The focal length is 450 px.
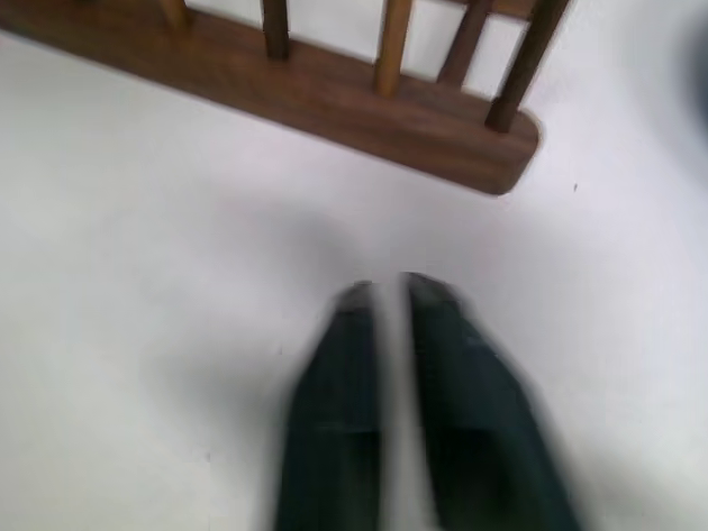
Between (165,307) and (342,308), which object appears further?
(165,307)

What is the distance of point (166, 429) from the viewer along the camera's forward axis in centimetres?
10.7

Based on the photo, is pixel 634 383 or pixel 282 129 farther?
pixel 282 129

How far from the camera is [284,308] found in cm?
12.2

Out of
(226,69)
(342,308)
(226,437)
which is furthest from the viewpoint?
(226,69)

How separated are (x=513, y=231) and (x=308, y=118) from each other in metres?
0.074

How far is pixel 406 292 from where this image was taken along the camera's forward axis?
0.299ft

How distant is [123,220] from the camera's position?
0.134 meters

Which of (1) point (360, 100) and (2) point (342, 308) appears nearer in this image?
(2) point (342, 308)

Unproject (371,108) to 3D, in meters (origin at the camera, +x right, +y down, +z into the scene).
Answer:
(0.005, -0.046, 0.129)

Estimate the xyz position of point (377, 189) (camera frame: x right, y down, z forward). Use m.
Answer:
(0.007, -0.025, 0.145)

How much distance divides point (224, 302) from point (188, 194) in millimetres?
40

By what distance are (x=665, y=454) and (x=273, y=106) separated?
0.488 ft

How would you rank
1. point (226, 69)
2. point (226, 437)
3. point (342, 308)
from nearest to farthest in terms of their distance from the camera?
point (342, 308), point (226, 437), point (226, 69)

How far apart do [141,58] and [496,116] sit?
0.121 metres

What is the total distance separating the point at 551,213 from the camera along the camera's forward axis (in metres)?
0.144

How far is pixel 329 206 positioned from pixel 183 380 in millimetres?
66

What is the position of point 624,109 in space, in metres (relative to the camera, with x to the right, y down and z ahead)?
(0.099, -0.057, 0.162)

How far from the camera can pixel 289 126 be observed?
0.153m

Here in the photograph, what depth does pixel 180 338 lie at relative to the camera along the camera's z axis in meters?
0.117

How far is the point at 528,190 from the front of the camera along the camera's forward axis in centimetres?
14.8

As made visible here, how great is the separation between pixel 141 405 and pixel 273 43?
107 mm

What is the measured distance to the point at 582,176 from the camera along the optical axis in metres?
0.151
